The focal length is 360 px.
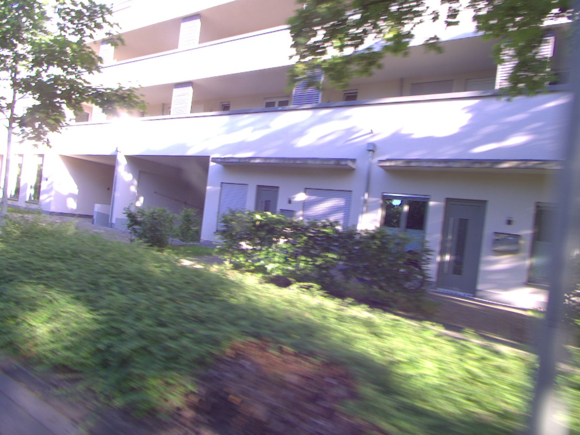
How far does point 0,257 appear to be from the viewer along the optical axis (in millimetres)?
4808

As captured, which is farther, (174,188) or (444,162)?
(174,188)

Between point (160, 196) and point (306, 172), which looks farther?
point (160, 196)

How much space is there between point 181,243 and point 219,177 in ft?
10.6

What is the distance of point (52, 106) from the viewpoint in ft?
23.4

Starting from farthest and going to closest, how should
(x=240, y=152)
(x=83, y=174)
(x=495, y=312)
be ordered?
(x=83, y=174) > (x=240, y=152) > (x=495, y=312)

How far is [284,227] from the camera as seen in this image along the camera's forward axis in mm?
8151

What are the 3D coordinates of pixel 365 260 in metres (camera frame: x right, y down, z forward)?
(1.53, 0.84, 7.26)

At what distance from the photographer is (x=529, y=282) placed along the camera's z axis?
8.94 m

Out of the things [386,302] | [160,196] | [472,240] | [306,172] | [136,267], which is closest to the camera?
[136,267]

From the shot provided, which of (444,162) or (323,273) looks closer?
(323,273)

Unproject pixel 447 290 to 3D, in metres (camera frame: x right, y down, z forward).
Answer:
(4.31, 1.93, 9.87)

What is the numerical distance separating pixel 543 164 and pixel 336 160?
5.47m

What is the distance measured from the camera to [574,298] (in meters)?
1.71

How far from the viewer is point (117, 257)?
4.61 metres

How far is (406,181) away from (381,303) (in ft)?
15.6

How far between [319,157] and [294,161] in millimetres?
924

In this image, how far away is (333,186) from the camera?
38.6ft

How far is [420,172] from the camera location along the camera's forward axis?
10349 mm

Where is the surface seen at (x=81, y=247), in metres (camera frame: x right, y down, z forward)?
(-3.08, 0.42, 5.19)

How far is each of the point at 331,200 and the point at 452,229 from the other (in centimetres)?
371

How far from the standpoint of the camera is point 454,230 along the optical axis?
390 inches

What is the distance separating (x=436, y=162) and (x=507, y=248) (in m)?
2.70
